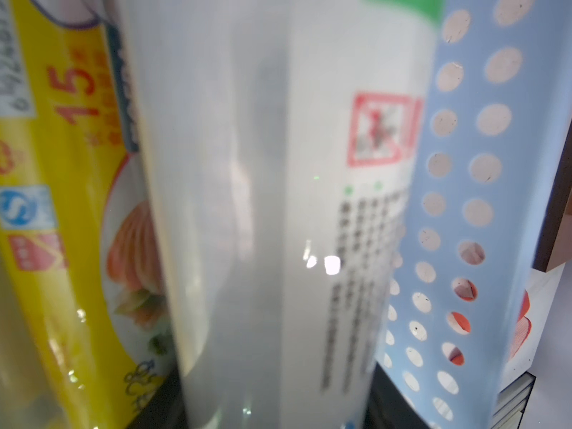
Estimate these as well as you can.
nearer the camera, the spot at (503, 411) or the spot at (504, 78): the spot at (504, 78)
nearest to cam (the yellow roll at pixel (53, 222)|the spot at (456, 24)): the yellow roll at pixel (53, 222)
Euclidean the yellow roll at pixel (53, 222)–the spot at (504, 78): 125 mm
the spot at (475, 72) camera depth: 76 mm
